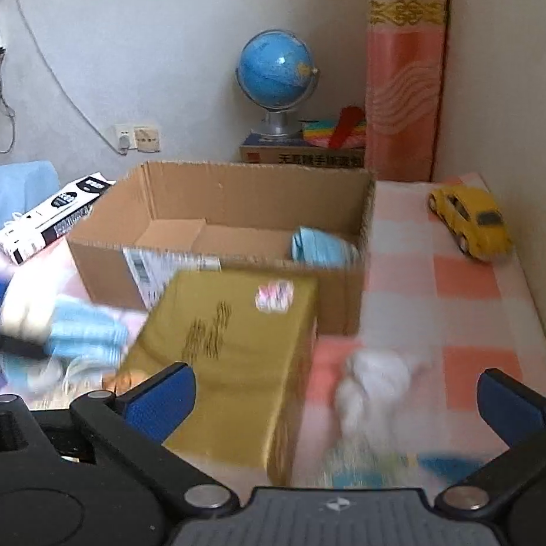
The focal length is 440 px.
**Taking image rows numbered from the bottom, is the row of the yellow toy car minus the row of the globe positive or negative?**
negative

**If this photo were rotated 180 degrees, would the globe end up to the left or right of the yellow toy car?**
right

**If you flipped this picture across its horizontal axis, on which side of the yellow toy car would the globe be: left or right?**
left

